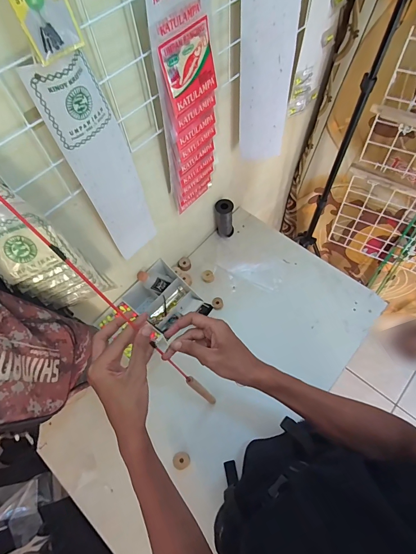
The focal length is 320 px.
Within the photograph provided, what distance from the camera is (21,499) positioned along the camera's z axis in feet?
2.115

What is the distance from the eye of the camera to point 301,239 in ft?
4.034

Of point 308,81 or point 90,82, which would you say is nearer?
point 90,82

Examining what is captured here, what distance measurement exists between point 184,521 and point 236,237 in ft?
2.277

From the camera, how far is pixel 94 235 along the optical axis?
564 millimetres

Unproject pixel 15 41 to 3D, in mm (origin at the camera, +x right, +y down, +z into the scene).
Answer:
(-191, -234, 314)

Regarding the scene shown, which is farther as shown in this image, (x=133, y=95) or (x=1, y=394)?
(x=133, y=95)

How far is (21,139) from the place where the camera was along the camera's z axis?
14.85 inches

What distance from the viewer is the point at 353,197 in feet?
3.554

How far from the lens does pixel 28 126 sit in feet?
1.209

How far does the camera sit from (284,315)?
0.825 m

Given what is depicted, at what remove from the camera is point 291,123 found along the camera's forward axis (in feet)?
3.109

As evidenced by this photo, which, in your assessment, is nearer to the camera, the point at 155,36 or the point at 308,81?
the point at 155,36

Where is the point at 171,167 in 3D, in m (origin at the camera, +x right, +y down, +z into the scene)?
(-0.068, -0.206, 0.594)

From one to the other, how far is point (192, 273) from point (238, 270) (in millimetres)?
128

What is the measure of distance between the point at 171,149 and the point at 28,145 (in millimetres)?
230

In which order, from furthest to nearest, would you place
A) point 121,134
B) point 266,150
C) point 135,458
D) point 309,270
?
point 309,270, point 266,150, point 121,134, point 135,458

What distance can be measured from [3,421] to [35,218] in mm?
247

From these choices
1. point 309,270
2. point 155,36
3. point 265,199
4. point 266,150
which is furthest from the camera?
point 265,199

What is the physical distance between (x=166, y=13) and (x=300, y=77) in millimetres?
450

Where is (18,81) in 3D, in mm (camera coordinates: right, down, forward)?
(-205, -212, 342)

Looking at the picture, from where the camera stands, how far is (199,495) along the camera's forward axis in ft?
2.073

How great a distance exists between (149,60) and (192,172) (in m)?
0.230
